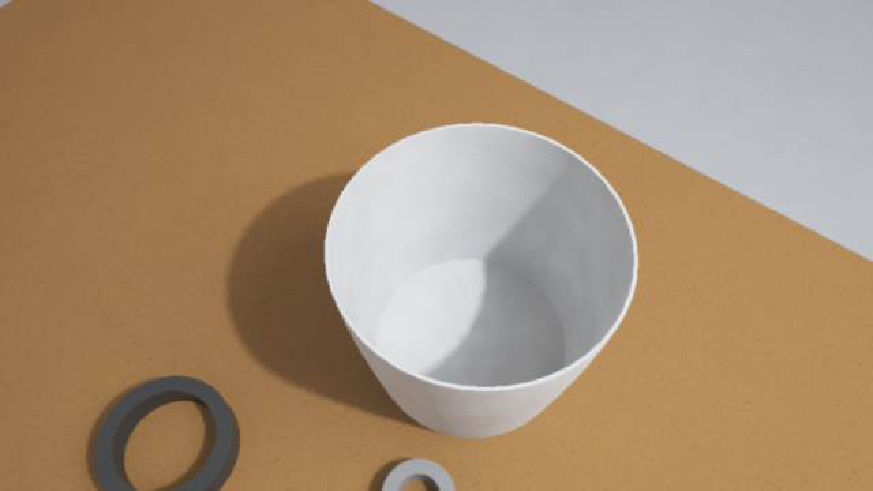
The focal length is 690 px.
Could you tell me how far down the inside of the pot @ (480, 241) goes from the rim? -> 15.6 centimeters
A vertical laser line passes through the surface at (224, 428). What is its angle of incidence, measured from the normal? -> 1 deg
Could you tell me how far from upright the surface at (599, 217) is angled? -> 5 deg
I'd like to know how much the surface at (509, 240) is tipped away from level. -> 82 deg
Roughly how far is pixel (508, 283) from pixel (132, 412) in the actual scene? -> 31.8 centimeters
